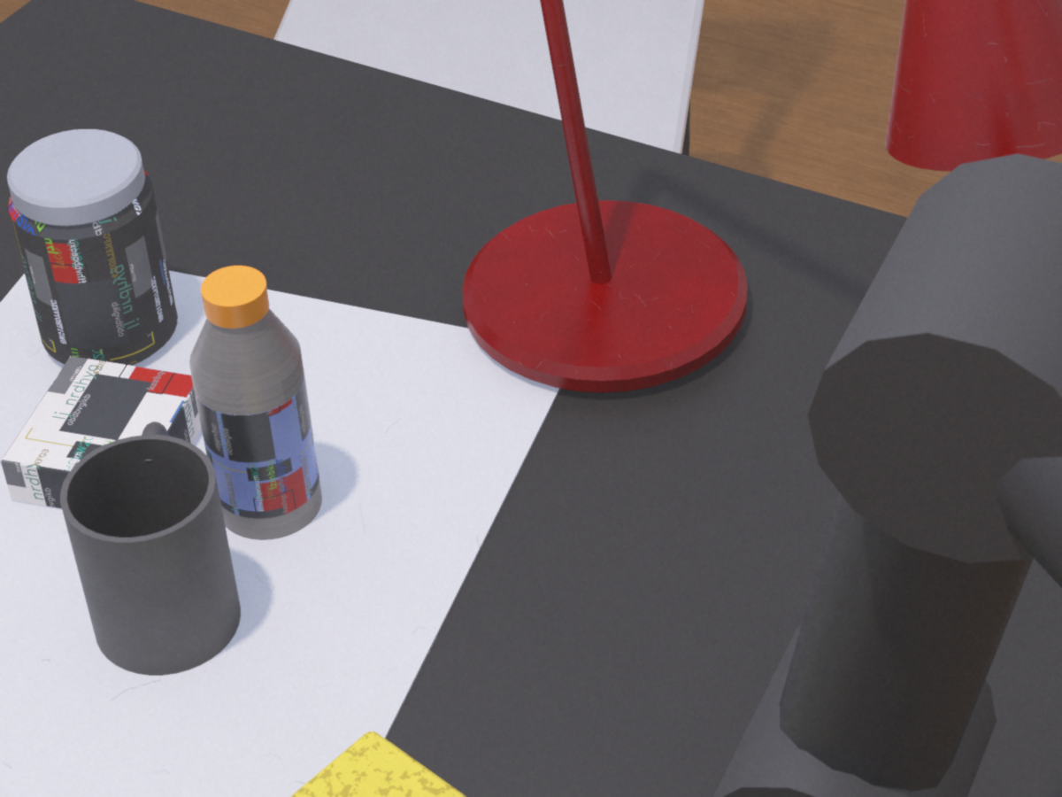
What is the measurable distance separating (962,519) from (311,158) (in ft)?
2.41

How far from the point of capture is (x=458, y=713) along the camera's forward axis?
955mm

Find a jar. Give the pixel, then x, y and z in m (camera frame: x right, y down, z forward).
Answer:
(92, 247), at (-0.225, -0.077, 1.079)

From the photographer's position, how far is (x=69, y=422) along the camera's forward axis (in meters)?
1.07

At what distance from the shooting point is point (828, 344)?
1.14 metres

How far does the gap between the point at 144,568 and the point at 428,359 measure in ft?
0.84

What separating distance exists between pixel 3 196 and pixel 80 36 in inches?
7.06

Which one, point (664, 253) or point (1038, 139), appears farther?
point (664, 253)

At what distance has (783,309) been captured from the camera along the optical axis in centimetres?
116.1

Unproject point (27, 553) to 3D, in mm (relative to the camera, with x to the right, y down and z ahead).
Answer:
(-248, 77, 1039)

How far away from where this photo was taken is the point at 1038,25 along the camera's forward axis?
2.608 feet

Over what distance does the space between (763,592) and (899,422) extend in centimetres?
39.9

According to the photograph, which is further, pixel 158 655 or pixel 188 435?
pixel 188 435

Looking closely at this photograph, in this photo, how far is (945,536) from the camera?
634mm

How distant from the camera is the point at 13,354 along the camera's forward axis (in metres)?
1.15

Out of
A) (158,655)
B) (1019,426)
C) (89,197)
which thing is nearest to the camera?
(1019,426)

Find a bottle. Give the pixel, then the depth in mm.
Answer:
[254, 409], 983 mm

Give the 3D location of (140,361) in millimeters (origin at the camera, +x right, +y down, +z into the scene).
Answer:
(-212, -20, 1142)

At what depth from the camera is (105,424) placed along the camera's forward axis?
1.06 meters
